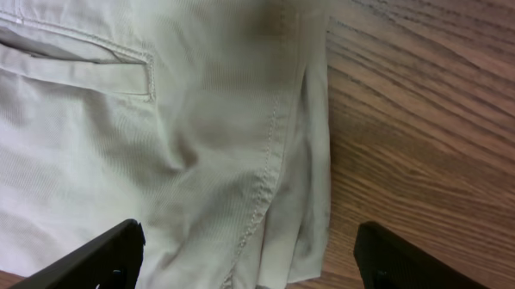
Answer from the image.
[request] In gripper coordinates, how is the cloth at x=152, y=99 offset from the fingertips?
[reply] left 57 mm / up 21 mm / forward 86 mm
